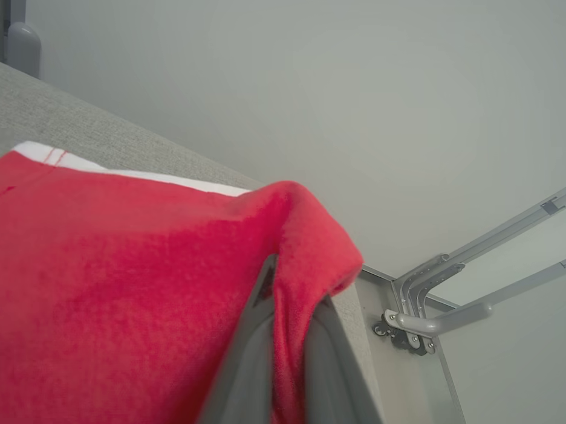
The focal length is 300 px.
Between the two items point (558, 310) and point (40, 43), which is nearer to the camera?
point (40, 43)

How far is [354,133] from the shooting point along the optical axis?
20.24 inches

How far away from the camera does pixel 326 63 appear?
0.440 metres

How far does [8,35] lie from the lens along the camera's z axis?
0.415m

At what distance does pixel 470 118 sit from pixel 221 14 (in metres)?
0.407

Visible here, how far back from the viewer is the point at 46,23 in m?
0.410

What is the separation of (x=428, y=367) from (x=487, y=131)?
2.142ft

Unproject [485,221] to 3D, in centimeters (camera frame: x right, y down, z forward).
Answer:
(44.9, 2.1, 65.5)

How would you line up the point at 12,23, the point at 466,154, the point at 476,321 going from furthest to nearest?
the point at 476,321 > the point at 466,154 > the point at 12,23

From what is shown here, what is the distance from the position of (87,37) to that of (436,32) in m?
0.475

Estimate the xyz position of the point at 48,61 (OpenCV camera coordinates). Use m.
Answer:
(-0.345, -0.222, 0.445)

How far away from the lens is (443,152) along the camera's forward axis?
0.536m

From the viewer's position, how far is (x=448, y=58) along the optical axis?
0.429 metres

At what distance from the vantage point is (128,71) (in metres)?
0.454

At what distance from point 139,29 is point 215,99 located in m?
0.130

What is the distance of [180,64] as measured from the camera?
1.461ft

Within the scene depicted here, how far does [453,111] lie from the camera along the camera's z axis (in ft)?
1.583

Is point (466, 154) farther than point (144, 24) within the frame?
Yes

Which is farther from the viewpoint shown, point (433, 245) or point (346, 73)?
point (433, 245)

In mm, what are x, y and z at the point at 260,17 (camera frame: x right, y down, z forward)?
(-30, -252, 402)

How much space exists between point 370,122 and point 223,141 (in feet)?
0.824

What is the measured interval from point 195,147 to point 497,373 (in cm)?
77.8

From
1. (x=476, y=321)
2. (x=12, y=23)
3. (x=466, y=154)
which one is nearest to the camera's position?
(x=12, y=23)
